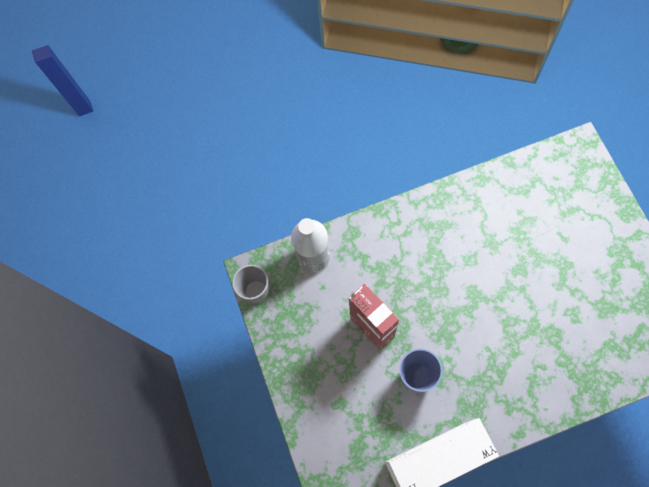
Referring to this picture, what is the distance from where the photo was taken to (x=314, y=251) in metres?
1.243

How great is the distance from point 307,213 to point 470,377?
98.4 centimetres

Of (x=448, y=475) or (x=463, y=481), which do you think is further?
(x=463, y=481)

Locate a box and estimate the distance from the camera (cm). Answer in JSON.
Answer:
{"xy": [372, 316], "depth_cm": 115.9}

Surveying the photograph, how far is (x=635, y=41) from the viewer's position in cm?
227.8

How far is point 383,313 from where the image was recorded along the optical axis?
1.160m

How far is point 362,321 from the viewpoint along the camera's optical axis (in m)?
1.240

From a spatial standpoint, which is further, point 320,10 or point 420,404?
point 320,10

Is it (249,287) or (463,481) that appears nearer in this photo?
(249,287)

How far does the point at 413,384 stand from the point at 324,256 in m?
0.301

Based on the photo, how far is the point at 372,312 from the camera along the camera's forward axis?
1.162 m

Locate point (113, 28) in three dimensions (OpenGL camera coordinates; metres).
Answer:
(-0.763, 0.775, -2.409)

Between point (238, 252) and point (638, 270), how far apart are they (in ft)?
3.906

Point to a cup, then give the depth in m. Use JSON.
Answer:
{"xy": [420, 370], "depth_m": 1.299}

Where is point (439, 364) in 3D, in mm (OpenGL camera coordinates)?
(209, -220, -1217)

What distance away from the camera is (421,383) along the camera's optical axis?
1292mm

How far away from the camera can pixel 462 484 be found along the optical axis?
187.0 cm

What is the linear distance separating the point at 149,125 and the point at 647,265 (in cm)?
162.2

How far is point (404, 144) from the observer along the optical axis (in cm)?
220.5
